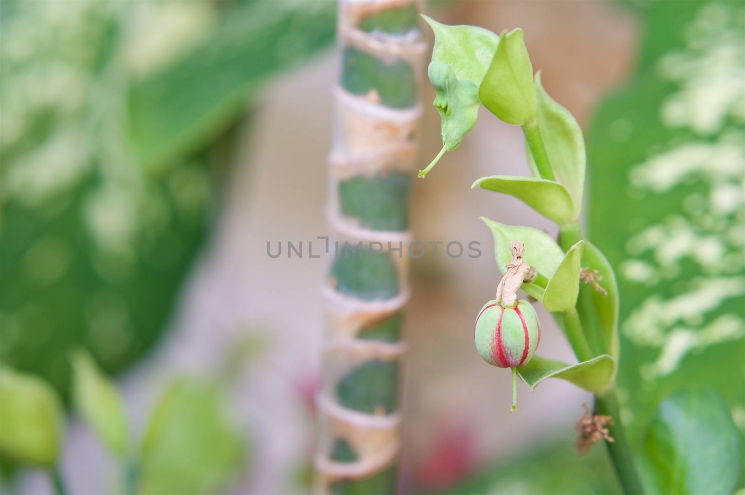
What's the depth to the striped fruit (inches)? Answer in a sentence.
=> Looking through the camera, the striped fruit is about 4.7 inches away.
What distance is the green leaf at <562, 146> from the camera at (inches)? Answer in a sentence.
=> The green leaf at <562, 146> lies at roughly 5.5 inches from the camera.
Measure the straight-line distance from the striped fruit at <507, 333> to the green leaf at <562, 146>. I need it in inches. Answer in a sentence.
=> The distance of the striped fruit at <507, 333> from the green leaf at <562, 146> is about 1.4 inches.
